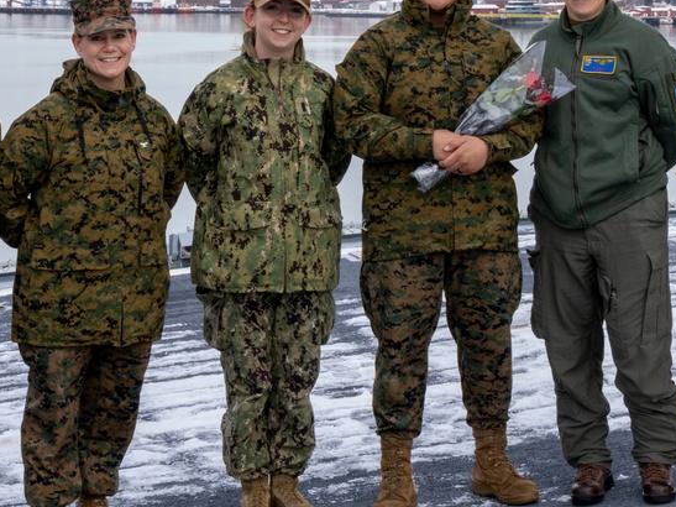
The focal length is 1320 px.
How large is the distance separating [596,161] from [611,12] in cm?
38

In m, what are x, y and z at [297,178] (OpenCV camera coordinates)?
(-0.10, -0.18, 3.19)

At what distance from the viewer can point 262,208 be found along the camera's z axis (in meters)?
3.16

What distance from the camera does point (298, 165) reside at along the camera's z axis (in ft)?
10.5

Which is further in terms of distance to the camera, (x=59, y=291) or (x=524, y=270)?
(x=524, y=270)

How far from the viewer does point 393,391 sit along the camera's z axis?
11.1ft

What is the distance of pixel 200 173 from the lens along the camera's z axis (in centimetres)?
325

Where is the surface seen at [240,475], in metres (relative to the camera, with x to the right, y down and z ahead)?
(-0.24, 0.54, 3.24)

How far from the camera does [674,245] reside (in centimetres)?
682

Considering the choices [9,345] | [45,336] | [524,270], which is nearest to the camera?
[45,336]

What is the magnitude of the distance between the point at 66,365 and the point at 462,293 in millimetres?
998

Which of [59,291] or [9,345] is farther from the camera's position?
[9,345]

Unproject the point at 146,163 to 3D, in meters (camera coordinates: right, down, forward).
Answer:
(-0.45, -0.21, 3.09)

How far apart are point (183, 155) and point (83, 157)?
0.28m

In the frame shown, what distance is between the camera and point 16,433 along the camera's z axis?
13.2 ft

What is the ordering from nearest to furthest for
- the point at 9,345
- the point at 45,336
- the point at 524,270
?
the point at 45,336 → the point at 9,345 → the point at 524,270

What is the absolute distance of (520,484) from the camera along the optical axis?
3.41 m

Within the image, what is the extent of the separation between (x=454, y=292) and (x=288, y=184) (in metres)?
0.52

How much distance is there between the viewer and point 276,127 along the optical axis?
3.17 m

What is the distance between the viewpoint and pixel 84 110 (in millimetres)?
3056

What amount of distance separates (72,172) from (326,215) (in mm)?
629

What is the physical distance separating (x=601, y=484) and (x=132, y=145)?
147cm

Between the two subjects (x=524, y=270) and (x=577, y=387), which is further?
(x=524, y=270)
